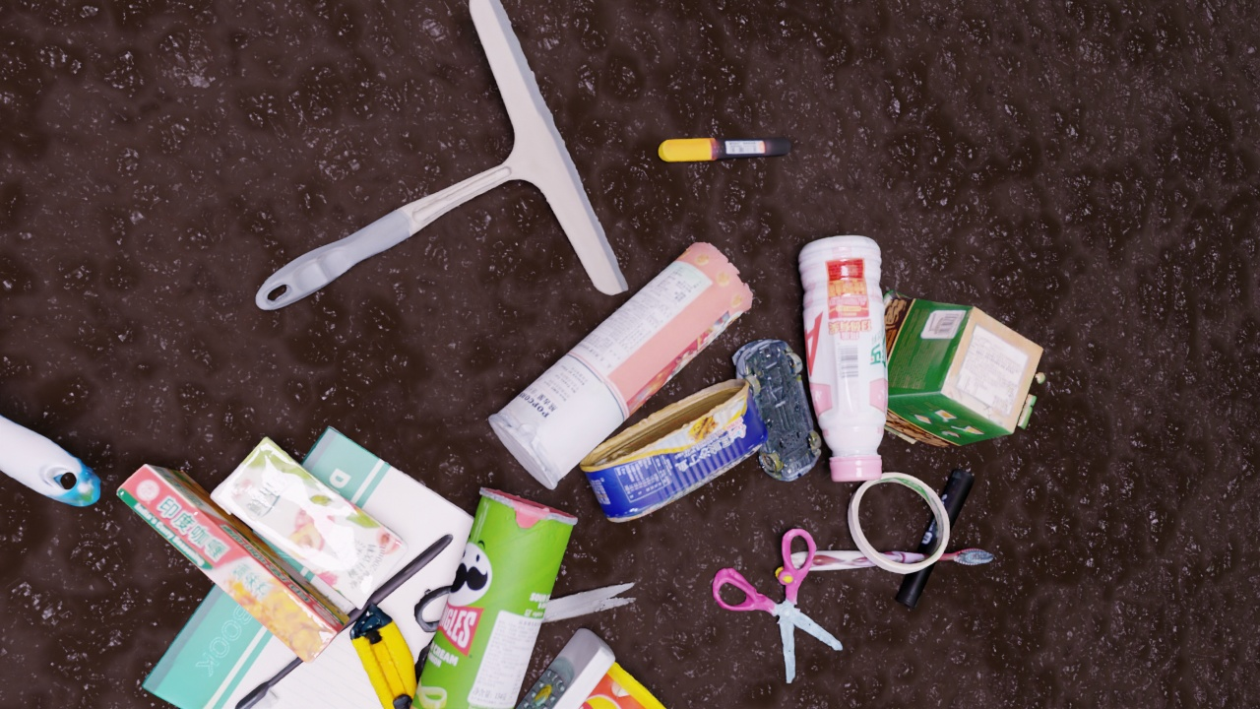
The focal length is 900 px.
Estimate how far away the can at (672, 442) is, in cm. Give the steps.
Opposite edges: (592, 492), (758, 406)
True size across the line of sight ≈ 14.4 cm
Size in the image = √((758 - 592)² + (492 - 406)²) = 187 px
Distance = focal length × true size / size in the image = 900 × 14.4 / 187 = 69.3 cm
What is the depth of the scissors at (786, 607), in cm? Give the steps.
Opposite edges: (723, 568), (789, 683)
True size across the line of sight ≈ 11.0 cm
Size in the image = √((789 - 723)² + (683 - 568)²) = 133 px
Distance = focal length × true size / size in the image = 900 × 11.0 / 133 = 74.4 cm
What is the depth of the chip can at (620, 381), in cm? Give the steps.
Opposite edges: (516, 457), (731, 263)
True size across the line of sight ≈ 22.1 cm
Size in the image = √((731 - 516)² + (457 - 263)²) = 290 px
Distance = focal length × true size / size in the image = 900 × 22.1 / 290 = 68.6 cm
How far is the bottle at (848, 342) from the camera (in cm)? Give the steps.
Opposite edges: (837, 235), (853, 481)
True size across the line of sight ≈ 20.2 cm
Size in the image = √((853 - 837)² + (481 - 235)²) = 247 px
Distance = focal length × true size / size in the image = 900 × 20.2 / 247 = 73.6 cm
